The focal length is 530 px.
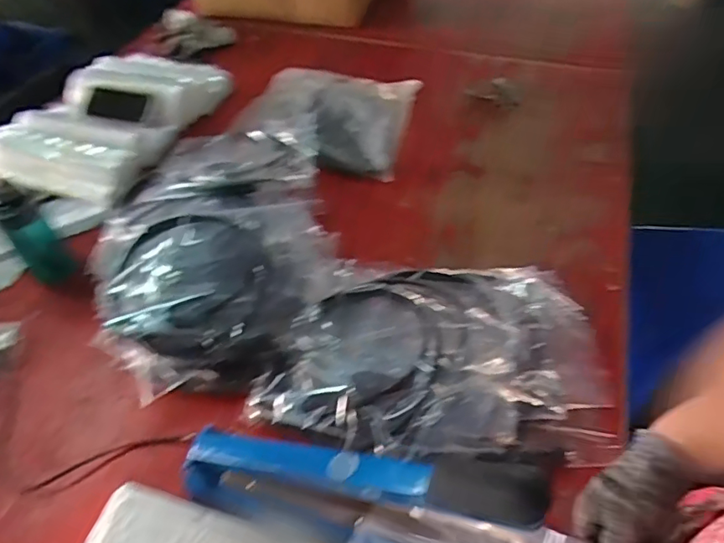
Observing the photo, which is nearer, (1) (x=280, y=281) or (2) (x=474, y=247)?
(1) (x=280, y=281)

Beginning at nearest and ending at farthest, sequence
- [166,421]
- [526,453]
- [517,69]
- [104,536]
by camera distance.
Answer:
[104,536] → [526,453] → [166,421] → [517,69]

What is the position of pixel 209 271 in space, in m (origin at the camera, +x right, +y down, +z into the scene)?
(-0.220, 0.001, 0.764)

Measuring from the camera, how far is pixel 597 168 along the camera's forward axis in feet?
3.109

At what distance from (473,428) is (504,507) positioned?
230 mm

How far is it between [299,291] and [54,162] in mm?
570

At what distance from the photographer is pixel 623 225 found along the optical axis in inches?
33.63

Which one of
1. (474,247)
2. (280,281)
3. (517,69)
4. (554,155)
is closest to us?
(280,281)

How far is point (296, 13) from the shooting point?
1.467m

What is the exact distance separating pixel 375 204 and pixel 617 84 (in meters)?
0.670

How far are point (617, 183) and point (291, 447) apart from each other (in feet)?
2.419

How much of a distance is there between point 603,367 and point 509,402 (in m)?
0.135

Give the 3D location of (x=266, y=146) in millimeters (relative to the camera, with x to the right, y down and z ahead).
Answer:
(-186, -243, 1029)

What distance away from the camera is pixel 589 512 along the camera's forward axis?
1.403 ft

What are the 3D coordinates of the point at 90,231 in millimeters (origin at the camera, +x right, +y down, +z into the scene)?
(-467, -68, 911)

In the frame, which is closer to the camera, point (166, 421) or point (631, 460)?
point (631, 460)

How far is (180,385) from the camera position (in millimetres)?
693

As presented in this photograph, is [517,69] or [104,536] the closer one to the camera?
[104,536]

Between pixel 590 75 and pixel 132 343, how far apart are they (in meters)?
1.043

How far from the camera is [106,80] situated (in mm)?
1110

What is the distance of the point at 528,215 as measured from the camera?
2.901 ft

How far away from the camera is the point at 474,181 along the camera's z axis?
96.8 centimetres

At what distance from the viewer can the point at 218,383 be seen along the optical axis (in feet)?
2.272
